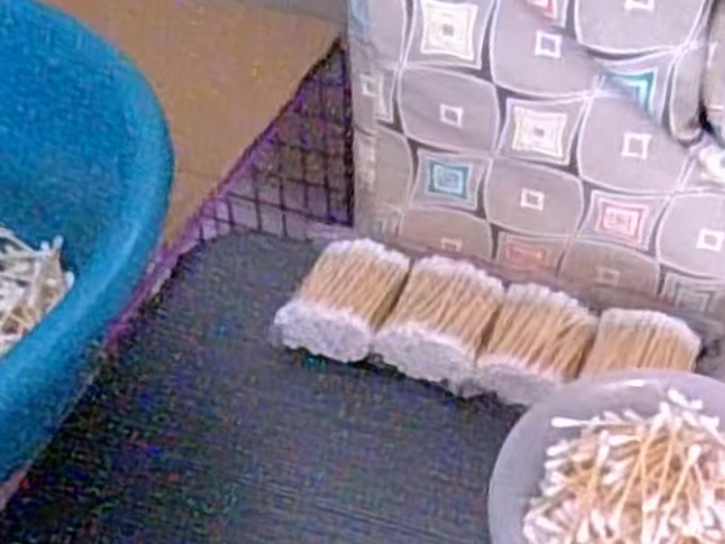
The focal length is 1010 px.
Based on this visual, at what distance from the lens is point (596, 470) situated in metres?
0.490

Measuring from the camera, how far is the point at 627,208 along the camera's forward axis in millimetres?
569

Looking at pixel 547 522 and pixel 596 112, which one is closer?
pixel 547 522

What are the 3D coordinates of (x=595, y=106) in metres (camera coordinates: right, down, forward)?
(0.124, -0.088, 0.536)

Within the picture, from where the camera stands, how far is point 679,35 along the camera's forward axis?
0.477 meters

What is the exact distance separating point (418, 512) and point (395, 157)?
0.212m

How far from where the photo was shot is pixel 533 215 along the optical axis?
0.603 m

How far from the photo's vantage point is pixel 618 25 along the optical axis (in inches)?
18.81

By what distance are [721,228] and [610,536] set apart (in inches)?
7.78

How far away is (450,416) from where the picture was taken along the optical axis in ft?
2.024

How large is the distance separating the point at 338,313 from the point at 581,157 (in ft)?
0.553

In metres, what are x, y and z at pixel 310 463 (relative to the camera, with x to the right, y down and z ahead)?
(-0.031, 0.115, 0.608)

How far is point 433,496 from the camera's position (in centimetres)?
60.1

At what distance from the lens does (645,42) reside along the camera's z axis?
1.578ft

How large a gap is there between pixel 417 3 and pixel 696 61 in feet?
0.469

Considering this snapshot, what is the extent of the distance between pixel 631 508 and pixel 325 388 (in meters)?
0.219

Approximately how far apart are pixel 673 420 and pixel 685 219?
0.124 m

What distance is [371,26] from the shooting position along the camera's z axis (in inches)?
21.42

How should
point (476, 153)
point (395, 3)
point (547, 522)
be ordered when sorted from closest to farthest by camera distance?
point (547, 522)
point (395, 3)
point (476, 153)

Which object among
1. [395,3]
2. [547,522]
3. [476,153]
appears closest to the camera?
[547,522]

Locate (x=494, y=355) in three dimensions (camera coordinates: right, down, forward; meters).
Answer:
(0.077, 0.048, 0.582)

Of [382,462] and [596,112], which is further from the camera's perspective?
[382,462]

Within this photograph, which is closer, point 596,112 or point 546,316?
point 596,112
